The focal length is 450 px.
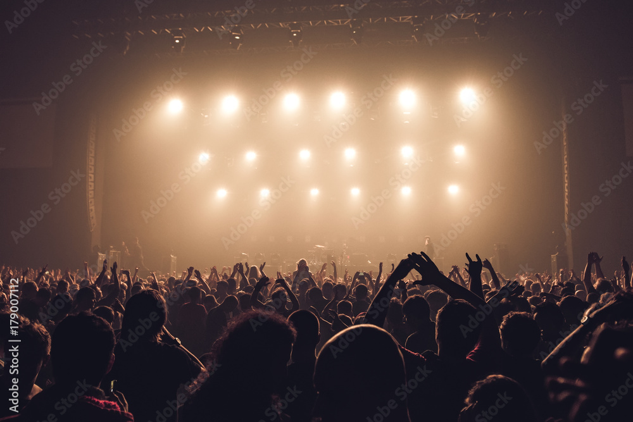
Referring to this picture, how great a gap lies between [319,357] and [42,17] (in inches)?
759

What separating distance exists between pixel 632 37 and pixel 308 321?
18.0m

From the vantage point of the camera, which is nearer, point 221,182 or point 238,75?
point 238,75

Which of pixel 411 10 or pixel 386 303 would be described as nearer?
pixel 386 303

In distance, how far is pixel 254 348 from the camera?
1644mm

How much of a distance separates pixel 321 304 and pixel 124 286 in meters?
3.38

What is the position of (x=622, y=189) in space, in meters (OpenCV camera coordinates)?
(10.80, -0.76, 15.82)

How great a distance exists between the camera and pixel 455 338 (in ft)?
7.71

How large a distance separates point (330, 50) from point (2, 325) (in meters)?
18.2

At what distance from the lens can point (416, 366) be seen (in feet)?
7.69

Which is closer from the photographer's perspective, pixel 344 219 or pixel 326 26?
pixel 326 26

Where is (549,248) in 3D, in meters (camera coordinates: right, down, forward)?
(9.70, 1.55, 18.64)

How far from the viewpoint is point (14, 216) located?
725 inches

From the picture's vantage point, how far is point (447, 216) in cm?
2330

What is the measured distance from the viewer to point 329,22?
54.6 feet

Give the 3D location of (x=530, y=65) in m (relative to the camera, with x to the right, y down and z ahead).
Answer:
(8.51, -5.78, 17.81)

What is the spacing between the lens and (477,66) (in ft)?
60.4

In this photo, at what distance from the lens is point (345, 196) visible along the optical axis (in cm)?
2600

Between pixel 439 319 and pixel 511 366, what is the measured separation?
489 mm

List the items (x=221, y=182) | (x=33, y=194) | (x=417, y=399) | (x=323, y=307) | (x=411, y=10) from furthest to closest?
(x=221, y=182), (x=33, y=194), (x=411, y=10), (x=323, y=307), (x=417, y=399)

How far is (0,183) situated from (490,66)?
20.8 metres

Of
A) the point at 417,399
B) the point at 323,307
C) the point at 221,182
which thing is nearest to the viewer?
the point at 417,399

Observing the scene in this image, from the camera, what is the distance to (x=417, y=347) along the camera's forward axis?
11.1 feet
